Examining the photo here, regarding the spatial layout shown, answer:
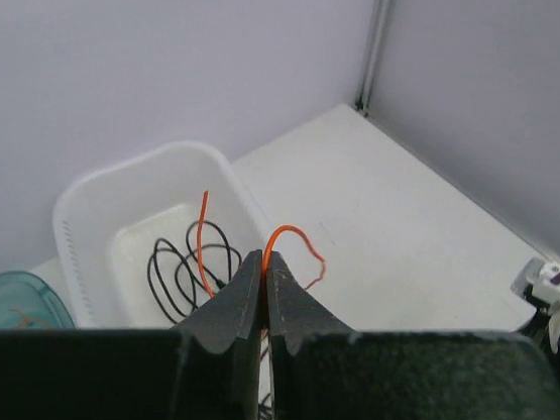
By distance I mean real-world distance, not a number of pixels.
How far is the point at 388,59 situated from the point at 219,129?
42.6 centimetres

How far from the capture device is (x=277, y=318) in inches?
3.31

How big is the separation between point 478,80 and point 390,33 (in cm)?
22.2

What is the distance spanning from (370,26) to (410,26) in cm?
8.8

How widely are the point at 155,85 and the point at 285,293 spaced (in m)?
0.60

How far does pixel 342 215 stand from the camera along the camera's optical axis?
0.79 meters

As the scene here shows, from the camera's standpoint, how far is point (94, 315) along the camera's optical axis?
0.53 meters

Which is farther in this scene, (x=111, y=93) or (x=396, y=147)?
(x=396, y=147)

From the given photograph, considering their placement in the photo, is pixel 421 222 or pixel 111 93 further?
pixel 421 222

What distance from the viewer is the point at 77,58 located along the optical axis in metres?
0.52

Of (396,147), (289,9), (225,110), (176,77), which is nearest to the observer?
(176,77)

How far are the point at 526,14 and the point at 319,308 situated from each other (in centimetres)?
73.9

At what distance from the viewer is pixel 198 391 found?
0.04 meters

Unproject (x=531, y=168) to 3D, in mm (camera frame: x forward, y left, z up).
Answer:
(746, -469, 78)

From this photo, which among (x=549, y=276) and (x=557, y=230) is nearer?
(x=549, y=276)

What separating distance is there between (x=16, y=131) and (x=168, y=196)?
0.926 ft

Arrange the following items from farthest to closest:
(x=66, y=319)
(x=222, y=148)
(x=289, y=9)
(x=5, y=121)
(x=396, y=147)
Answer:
(x=396, y=147)
(x=222, y=148)
(x=289, y=9)
(x=66, y=319)
(x=5, y=121)

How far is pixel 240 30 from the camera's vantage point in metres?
0.66

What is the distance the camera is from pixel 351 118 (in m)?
0.96

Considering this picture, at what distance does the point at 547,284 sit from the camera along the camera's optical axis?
1.196ft

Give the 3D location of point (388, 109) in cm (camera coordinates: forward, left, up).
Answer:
(97.4, -26.6, 24.5)

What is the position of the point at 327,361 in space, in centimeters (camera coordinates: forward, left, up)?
(3.2, -0.4, -1.2)

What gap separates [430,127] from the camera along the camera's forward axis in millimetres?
895
